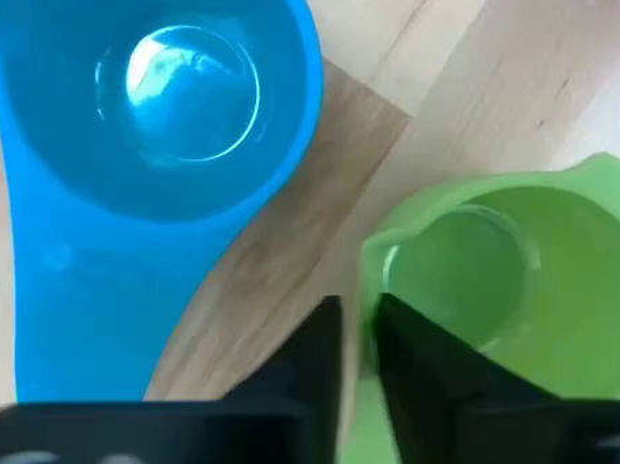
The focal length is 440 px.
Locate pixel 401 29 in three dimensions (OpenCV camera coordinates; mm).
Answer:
(25, -56, 121)

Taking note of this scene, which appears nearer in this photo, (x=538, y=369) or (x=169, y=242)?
(x=169, y=242)

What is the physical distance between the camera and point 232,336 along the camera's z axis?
135 millimetres

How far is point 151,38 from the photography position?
11.6cm

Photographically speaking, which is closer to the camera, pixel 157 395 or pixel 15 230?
pixel 15 230

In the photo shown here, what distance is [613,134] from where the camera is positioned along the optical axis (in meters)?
0.13

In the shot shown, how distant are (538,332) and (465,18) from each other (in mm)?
91

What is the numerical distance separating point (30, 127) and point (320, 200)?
7.3 cm

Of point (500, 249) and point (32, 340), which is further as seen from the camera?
point (500, 249)

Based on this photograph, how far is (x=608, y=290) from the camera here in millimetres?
109

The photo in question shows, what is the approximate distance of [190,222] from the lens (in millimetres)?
97

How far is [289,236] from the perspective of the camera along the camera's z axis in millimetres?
130

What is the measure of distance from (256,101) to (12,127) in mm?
57

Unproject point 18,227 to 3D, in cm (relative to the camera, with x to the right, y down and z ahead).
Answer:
(-6.2, -0.1, 9.4)

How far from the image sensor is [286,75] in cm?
10.3

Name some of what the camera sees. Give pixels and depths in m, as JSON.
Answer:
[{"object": "light blue cup", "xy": [149, 110], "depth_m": 0.119}]

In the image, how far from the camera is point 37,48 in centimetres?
9.3

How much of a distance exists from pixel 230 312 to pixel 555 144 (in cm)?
10.9
